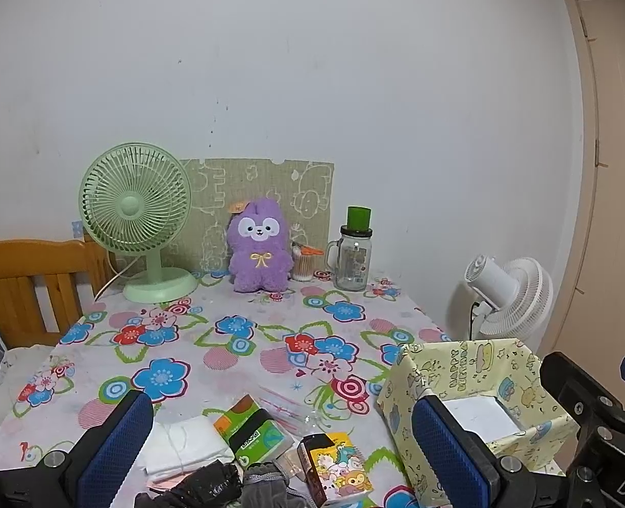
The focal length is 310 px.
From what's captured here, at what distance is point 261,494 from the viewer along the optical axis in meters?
0.196

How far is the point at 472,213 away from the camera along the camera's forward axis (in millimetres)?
882

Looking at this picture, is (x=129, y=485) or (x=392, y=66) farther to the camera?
(x=392, y=66)

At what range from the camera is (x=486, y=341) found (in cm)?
34.1

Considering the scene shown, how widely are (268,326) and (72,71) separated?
81.7cm

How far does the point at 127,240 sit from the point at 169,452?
1.324ft

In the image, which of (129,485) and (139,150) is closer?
(129,485)

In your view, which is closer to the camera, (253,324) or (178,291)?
(253,324)

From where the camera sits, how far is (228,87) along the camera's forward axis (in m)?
0.658

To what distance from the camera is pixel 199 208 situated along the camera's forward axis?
72.8cm

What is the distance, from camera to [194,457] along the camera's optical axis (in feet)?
0.738

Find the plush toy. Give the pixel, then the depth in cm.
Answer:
(259, 248), 66.2 cm

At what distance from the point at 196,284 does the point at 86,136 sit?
0.488 m

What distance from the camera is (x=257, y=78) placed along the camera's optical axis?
0.666 metres

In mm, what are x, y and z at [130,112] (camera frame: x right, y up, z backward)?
(-423, 365, -618)

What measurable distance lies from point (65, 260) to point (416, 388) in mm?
836

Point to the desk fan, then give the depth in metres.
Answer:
[135, 212], 0.482 metres

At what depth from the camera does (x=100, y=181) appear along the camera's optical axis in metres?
0.454

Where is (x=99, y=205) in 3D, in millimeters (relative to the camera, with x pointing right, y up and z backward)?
(-374, 102, -465)
